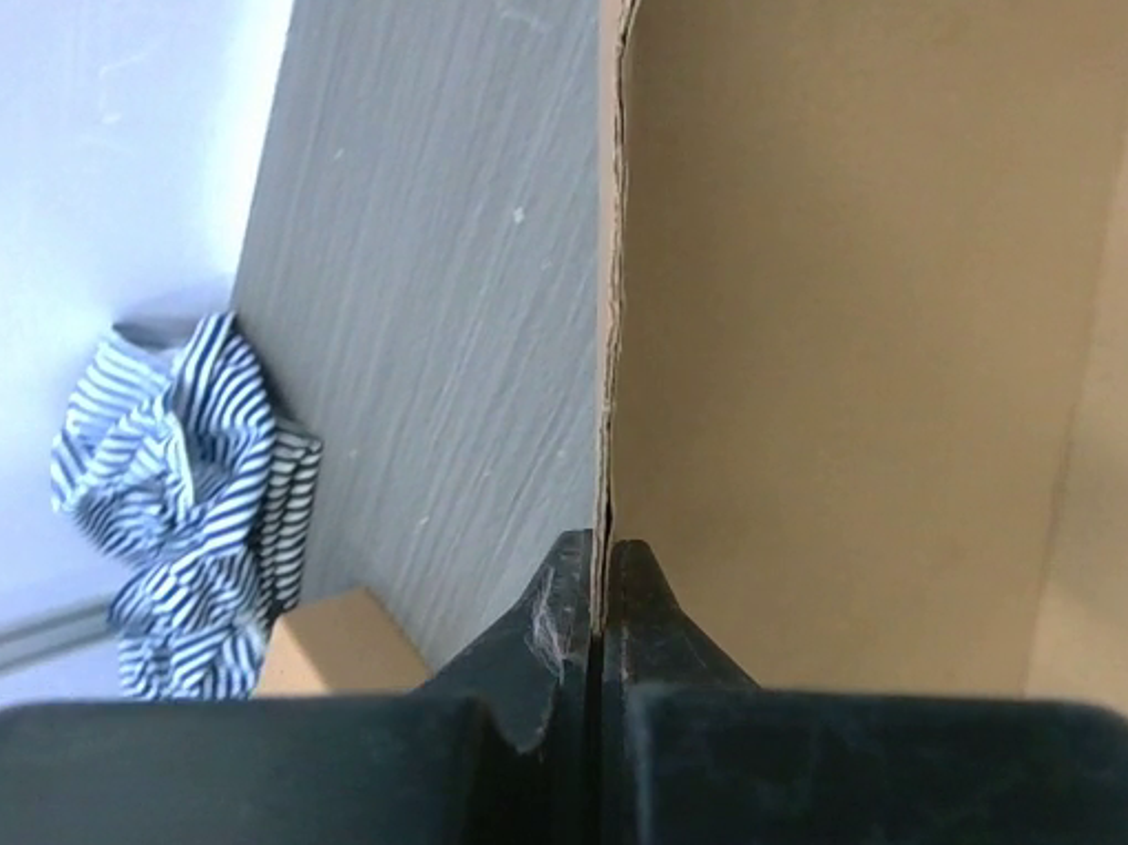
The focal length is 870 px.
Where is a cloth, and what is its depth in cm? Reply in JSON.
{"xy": [182, 472], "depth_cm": 52.6}
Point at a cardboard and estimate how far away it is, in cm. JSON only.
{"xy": [339, 644], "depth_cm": 50.3}
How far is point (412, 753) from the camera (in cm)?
3.4
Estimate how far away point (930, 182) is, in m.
0.209
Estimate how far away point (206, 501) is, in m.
0.547
